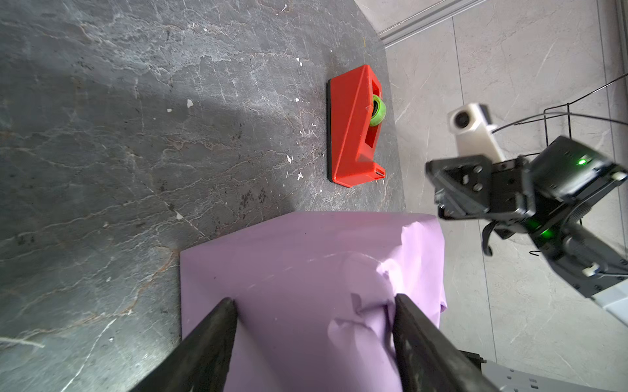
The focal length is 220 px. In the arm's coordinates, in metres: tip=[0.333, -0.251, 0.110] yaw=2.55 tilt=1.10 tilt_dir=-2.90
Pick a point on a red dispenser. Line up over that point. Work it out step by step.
Red dispenser: at (350, 129)
Going straight down, the gripper lands at: (311, 312)
Offset right in the image ≈ 0.169 m
Offset up in the image ≈ 0.174 m
Image right, in the arm's axes = (cos(yaw), sin(yaw)) = (cos(2.55), sin(2.55)) = (-0.830, 0.558)
Image up, in the arm's axes = (-sin(yaw), cos(yaw)) = (-0.558, -0.830)
Move = offset right · image right + offset up · image up = 0.169 · (-0.830, 0.558) + 0.174 · (-0.558, -0.830) = (-0.237, -0.050) m
Goal = tip + move = (0.333, -0.251) + (-0.237, -0.050) = (0.096, -0.301) m
Length of the move = √((-0.237)² + (-0.050)²) = 0.242 m
Lined up already (within 0.02 m)? 0.242 ≥ 0.02, so no
